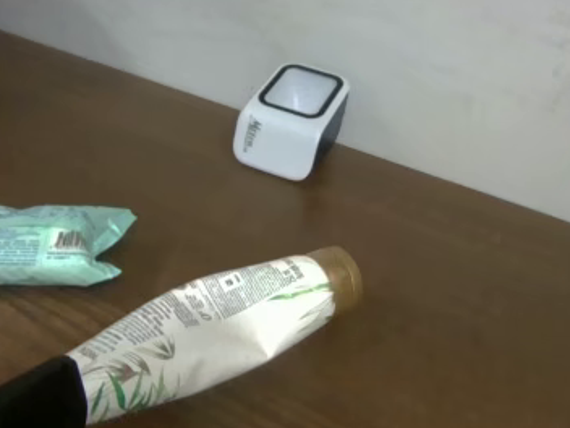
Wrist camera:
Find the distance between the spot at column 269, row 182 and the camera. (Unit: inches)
21.5 in.
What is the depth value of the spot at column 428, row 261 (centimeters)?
46.3 cm.
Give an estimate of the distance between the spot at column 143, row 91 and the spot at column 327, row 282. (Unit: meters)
0.473 m.
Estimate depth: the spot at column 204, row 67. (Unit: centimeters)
71.0 cm.
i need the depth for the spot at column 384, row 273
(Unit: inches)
17.3 in.
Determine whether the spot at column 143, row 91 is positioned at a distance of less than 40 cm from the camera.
No.
